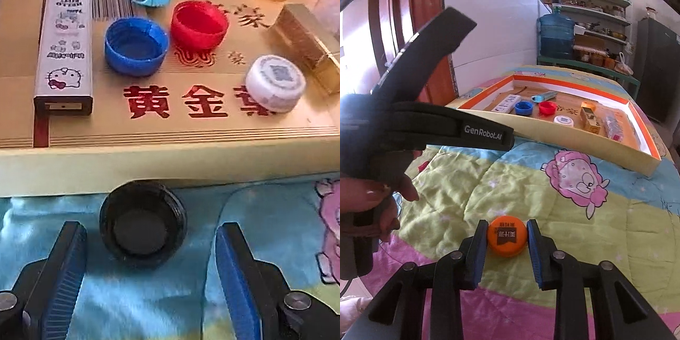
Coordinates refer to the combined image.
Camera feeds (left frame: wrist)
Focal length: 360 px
For a two-finger grasp, how wide is the black bottle cap at x=143, y=232? Answer in meters. No need to be exact. Use a full sentence.
The black bottle cap at x=143, y=232 has a width of 0.03 meters.
Nearer to camera: the black bottle cap at x=143, y=232, or the white cartoon case at x=67, y=46? Use a full sentence.
Of the black bottle cap at x=143, y=232 and the white cartoon case at x=67, y=46, the shallower in depth is the black bottle cap.
